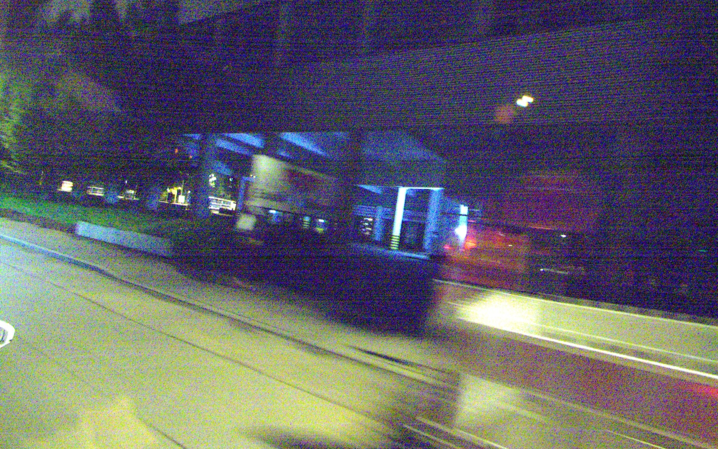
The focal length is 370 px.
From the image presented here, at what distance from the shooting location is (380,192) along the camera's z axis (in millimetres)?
44637

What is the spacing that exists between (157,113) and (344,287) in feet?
34.6

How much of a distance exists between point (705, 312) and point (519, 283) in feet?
21.8

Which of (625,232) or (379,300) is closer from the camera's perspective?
(379,300)

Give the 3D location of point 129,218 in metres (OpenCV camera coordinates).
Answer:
(-8.88, -0.60, 14.17)

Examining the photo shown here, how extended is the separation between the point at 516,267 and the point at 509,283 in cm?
594

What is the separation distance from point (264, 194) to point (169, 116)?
7.37 meters

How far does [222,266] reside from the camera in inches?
396

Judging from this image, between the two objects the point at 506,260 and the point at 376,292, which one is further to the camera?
the point at 506,260

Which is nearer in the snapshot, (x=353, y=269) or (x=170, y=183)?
(x=353, y=269)

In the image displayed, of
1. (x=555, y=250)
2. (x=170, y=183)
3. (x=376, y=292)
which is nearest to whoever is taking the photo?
(x=376, y=292)

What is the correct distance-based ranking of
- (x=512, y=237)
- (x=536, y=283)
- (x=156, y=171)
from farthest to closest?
(x=512, y=237)
(x=536, y=283)
(x=156, y=171)

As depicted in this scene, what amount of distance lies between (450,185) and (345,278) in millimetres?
13825

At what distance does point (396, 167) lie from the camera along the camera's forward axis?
28.2 meters

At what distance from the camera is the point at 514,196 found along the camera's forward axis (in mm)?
20803

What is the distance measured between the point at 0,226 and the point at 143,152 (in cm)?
558

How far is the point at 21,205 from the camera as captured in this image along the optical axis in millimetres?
18921

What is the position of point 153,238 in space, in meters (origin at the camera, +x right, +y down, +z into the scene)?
(-6.44, 0.12, 11.51)

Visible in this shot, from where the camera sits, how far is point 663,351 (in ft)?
12.0

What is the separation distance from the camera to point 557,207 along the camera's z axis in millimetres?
4081

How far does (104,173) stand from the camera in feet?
45.5

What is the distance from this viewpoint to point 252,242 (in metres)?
7.62

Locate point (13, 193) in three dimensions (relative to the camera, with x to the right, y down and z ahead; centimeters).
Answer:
(-2300, -263, 2444)
